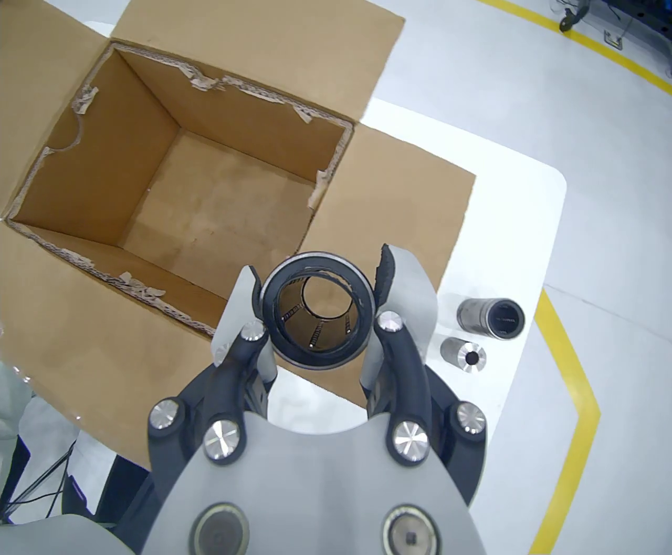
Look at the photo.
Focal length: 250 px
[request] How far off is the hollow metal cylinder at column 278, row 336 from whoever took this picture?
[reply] It's about 4.0 in away.
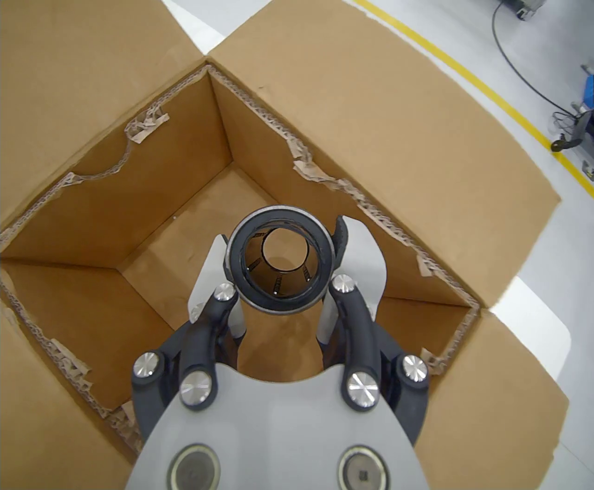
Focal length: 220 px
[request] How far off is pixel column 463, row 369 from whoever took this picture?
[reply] It's about 5.7 in away.
